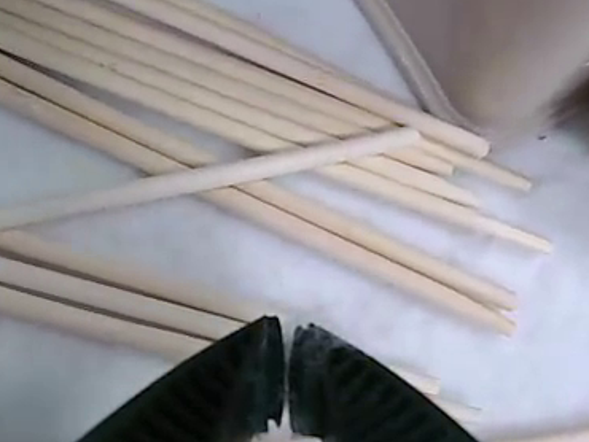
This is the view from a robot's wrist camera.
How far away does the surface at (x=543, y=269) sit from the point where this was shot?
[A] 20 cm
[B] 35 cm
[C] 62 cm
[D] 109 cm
A
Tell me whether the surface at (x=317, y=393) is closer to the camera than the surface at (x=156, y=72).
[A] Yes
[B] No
A
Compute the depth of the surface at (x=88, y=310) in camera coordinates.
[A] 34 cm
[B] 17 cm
B
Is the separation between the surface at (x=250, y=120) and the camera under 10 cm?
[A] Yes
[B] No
B
